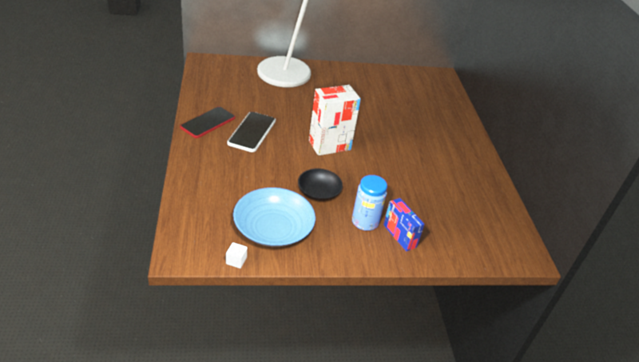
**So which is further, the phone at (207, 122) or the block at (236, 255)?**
phone

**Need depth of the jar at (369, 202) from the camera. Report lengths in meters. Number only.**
1.22

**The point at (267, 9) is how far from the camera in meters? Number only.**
1.71

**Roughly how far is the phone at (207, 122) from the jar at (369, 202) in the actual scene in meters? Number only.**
0.53

